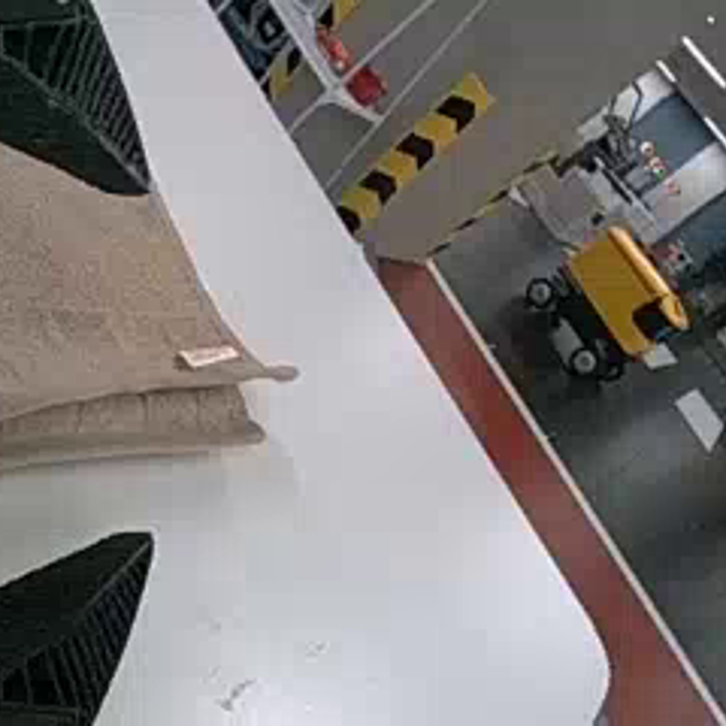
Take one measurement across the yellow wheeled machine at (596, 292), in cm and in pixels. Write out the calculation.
Physical size ≈ 72.7 cm
Edges: (573, 257), (638, 356)
Apparent size = sqrt((638 - 573)^2 + (356 - 257)^2) = 118 px
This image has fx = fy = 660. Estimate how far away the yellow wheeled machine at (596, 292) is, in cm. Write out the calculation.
Distance from the camera = focal length * physical size / apparent size = 660 * 72.7 / 118 = 406.6 cm
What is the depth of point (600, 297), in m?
4.016
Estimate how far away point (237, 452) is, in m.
0.330
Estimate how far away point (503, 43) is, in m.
2.141
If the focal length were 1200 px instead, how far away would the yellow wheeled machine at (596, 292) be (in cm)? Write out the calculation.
Distance from the camera = focal length * physical size / apparent size = 1200 * 72.7 / 118 = 739.3 cm
